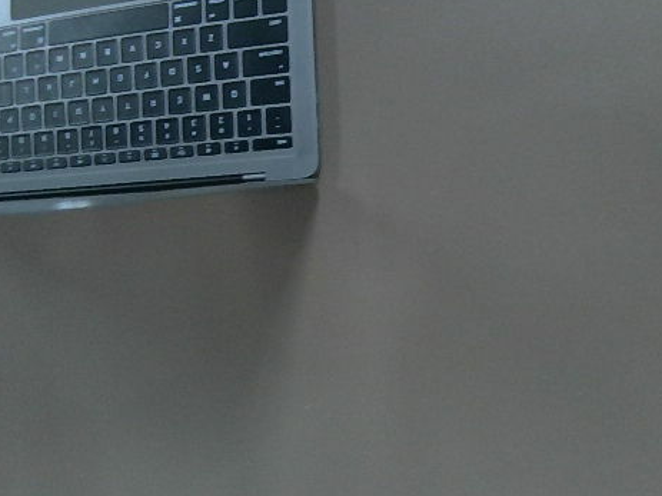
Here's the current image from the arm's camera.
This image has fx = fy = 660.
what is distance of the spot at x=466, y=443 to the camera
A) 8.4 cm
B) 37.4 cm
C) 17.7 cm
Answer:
B
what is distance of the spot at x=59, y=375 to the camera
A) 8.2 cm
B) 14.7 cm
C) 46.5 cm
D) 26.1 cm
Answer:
C
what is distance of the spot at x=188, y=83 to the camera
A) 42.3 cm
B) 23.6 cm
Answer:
A
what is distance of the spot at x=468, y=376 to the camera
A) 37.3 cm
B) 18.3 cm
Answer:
A
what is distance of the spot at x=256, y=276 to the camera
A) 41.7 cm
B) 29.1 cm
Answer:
A
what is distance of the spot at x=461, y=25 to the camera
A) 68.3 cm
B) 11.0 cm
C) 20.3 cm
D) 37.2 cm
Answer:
D
